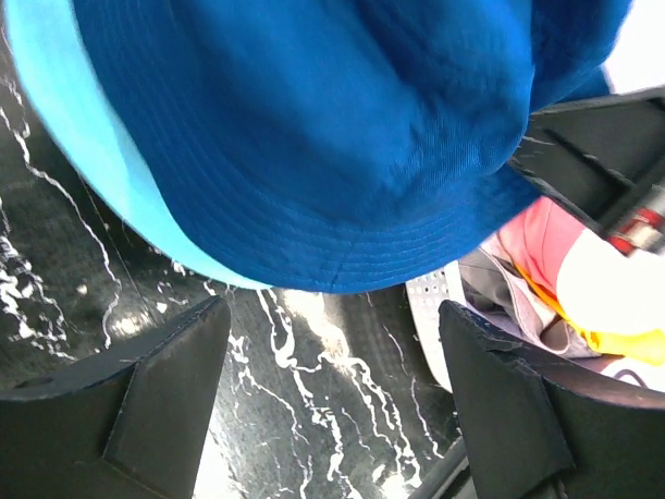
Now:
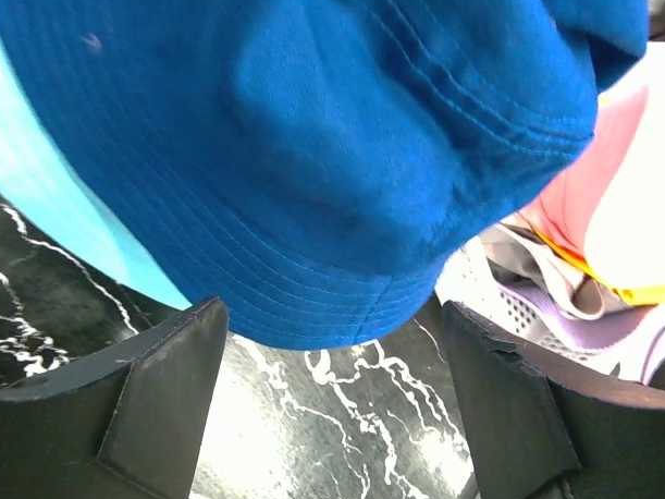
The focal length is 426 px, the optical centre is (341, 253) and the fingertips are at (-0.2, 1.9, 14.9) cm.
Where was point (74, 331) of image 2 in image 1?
[54, 262]
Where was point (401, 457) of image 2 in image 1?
[347, 457]
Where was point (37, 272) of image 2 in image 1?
[31, 200]
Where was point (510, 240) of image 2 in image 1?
[489, 264]
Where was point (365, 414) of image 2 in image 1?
[319, 406]
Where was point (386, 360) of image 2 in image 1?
[350, 359]
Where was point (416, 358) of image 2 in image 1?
[379, 365]
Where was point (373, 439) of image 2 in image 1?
[323, 433]
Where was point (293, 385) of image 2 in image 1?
[254, 361]
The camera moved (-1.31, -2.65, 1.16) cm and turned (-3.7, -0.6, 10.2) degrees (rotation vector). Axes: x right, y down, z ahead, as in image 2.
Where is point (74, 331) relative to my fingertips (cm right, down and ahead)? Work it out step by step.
In image 1: (54, 262)
Lens distortion: small
With the camera's turn undone = (54, 262) rotated by (3.7, 0.6, -10.2) degrees = (65, 284)
Shift in y = 284 - 331 = -47 px
Pixels from centre = 284 - 253 = 31 px
Depth = (focal length * move down - pixels from centre * move ahead) / shift = (426 * (-2.65) - 31 * 1.16) / (-47) = (-1128.9 - 35.96) / (-47) = -1164.86 / (-47) = 24.8 cm
Right of the camera ≈ -15.7 cm
Down from the camera ≈ 4.6 cm
From the fingertips = (right, down, depth) - fingertips = (-15.7, 4.6, 24.8) - (-0.2, 1.9, 14.9) = (-15.5, 2.7, 9.9) cm
If I closed now, would that point be between the fingertips? no
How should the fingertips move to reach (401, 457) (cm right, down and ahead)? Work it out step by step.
In image 1: (347, 457)
Lens distortion: small
With the camera's turn undone = (347, 457) rotated by (3.7, 0.6, -10.2) degrees = (384, 420)
Shift in y = 420 - 457 = -37 px
Pixels from centre = 420 - 253 = 167 px
Depth = (focal length * move down - pixels from centre * move ahead) / shift = (426 * (-2.65) - 167 * 1.16) / (-37) = (-1128.9 - 193.72) / (-37) = -1322.62 / (-37) = 35.7 cm
Right of the camera = (x - centre x) * depth / focal length = (401 - 341) * 35.7 / 426 = 5.0 cm
Down from the camera = (y - centre y) * depth / focal length = (457 - 253) * 35.7 / 426 = 17.1 cm
From the fingertips = (right, down, depth) - fingertips = (5.0, 17.1, 35.7) - (-0.2, 1.9, 14.9) = (5.2, 15.2, 20.8) cm
If I closed now, would that point be between the fingertips? no
